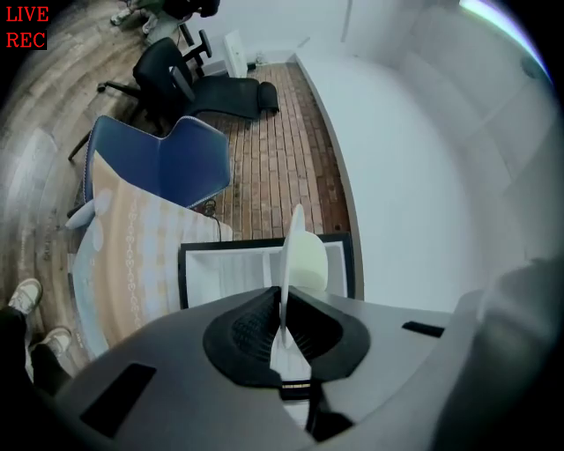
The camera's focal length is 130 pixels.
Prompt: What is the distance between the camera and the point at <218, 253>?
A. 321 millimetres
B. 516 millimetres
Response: A

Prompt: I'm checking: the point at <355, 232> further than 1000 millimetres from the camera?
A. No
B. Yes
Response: A

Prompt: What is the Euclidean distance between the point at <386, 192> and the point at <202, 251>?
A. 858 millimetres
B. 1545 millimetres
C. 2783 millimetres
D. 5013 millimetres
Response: A

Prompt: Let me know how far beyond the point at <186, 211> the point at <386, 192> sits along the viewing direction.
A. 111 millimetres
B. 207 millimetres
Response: B

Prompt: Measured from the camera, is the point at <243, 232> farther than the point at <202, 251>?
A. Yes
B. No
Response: A

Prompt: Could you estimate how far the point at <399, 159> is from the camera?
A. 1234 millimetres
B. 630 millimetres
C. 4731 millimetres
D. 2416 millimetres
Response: B

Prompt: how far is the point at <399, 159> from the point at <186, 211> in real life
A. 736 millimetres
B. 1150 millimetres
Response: B

